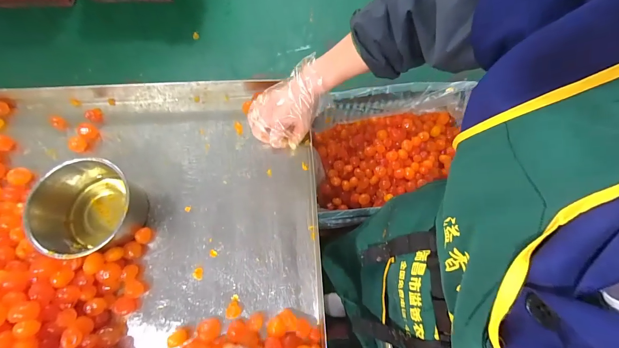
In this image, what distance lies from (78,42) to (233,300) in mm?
1597

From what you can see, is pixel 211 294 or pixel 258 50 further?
pixel 258 50

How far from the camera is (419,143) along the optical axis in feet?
2.59

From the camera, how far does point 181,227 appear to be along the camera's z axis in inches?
20.76

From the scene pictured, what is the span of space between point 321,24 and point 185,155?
1.94 meters

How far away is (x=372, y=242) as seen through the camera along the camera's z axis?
0.52 metres

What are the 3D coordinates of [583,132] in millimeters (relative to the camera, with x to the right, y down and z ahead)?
(166, -25, 180)

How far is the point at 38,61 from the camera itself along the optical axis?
4.505 ft

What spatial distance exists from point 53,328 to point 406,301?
19.31 inches

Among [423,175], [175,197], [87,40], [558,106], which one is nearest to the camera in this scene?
[558,106]

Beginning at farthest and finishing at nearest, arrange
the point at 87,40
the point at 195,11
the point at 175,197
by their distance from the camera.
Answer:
the point at 195,11
the point at 87,40
the point at 175,197

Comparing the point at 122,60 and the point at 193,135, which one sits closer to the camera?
the point at 193,135

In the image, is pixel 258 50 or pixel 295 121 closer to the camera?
pixel 295 121

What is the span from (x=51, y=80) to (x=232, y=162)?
144.0 cm

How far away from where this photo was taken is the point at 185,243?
0.52 m

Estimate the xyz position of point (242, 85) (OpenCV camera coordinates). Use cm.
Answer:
(-13.0, -17.0, 57.4)

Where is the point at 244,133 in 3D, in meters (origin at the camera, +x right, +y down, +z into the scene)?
(-0.128, -0.080, 0.581)

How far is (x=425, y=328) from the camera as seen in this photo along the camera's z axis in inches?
14.07

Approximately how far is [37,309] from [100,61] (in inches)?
58.16

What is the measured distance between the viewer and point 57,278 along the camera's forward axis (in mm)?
439

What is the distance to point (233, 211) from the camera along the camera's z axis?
537 mm

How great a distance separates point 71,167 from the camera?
0.47 meters

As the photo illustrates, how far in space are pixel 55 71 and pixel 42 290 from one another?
144.6 cm
